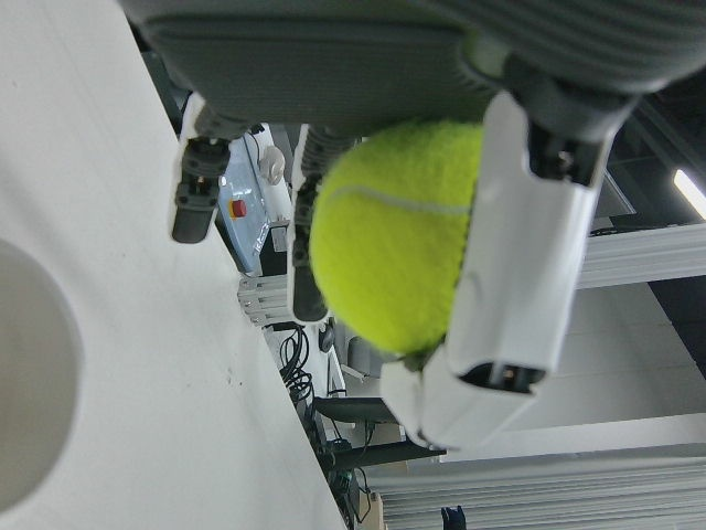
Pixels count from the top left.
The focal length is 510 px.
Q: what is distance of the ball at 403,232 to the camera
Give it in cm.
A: 10.4 cm or so.
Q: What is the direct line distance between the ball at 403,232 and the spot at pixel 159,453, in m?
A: ~0.410 m
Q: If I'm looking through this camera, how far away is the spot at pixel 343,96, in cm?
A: Estimated at 9.7 cm.
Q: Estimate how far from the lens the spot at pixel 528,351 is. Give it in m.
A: I'd estimate 0.081 m.
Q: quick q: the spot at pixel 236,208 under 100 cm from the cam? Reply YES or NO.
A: YES
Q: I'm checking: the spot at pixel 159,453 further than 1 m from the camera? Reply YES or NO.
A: NO
